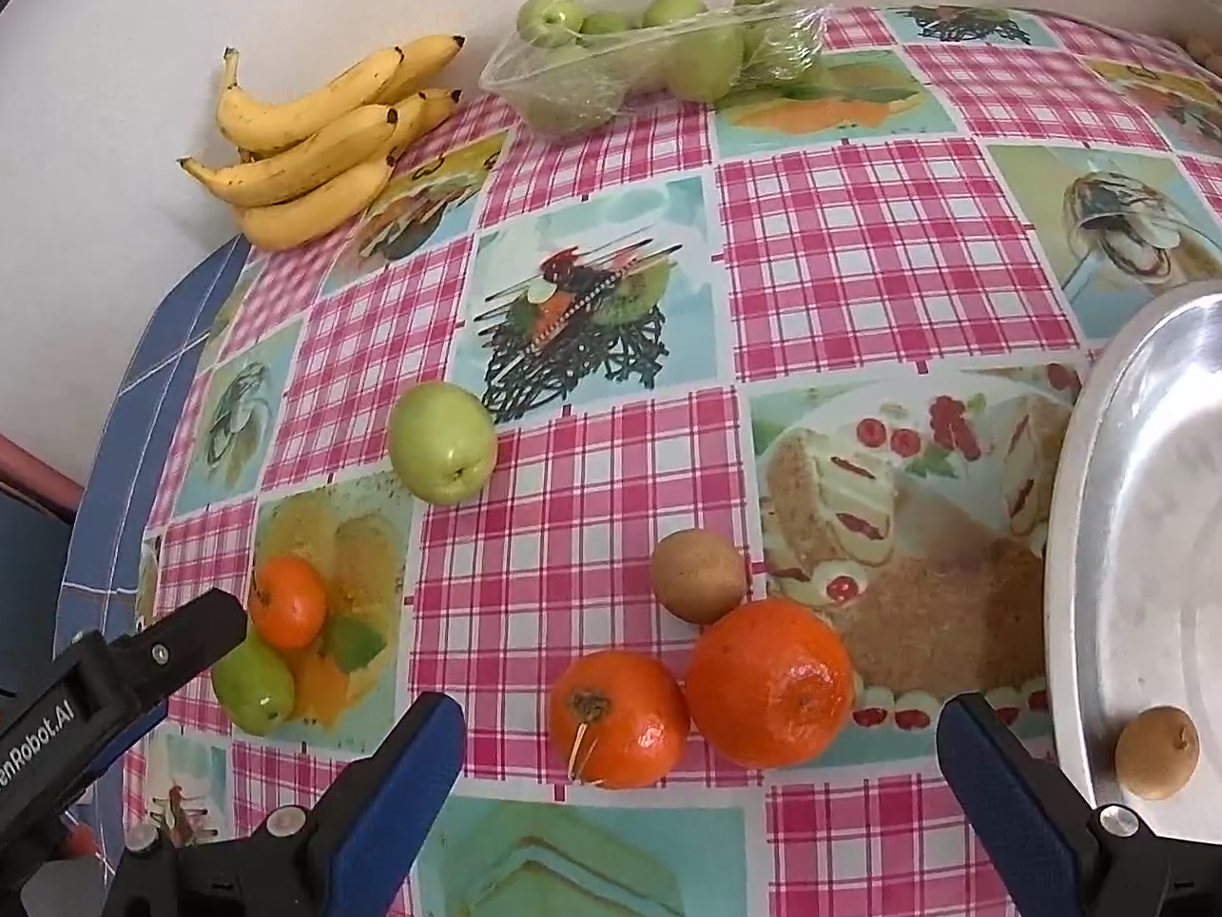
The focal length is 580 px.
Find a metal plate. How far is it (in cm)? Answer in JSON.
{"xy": [1167, 490], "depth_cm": 13.9}
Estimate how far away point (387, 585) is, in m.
0.200
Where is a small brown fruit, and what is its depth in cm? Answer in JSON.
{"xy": [698, 573], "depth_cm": 14.9}
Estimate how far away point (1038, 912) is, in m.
0.061
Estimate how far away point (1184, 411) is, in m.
0.141
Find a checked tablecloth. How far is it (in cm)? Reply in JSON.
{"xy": [891, 243], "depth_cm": 19.3}
